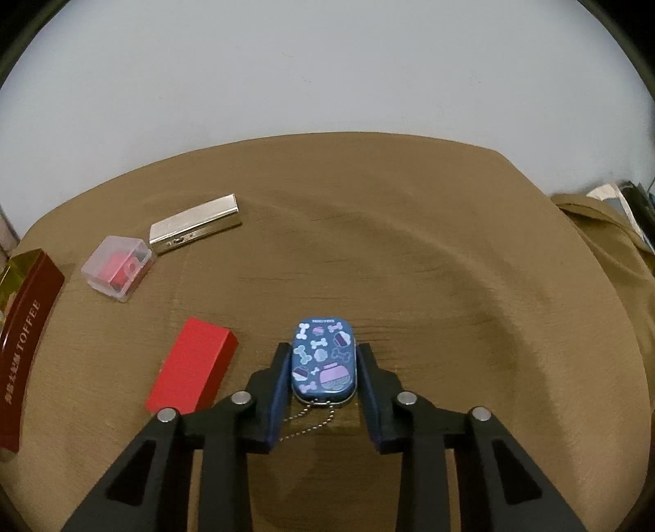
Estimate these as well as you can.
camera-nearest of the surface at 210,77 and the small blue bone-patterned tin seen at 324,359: The small blue bone-patterned tin seen at 324,359
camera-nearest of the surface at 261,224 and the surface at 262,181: The surface at 261,224
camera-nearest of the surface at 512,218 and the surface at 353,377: The surface at 353,377
